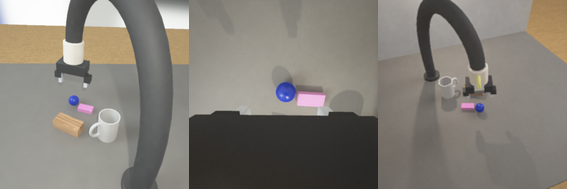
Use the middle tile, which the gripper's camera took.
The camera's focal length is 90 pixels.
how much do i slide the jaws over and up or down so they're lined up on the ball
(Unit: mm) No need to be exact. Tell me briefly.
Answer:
Shift it 4 mm right and 8 mm up.
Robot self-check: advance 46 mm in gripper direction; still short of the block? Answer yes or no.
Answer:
Yes
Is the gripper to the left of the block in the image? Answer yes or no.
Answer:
Yes
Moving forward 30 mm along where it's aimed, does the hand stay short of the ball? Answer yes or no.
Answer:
Yes
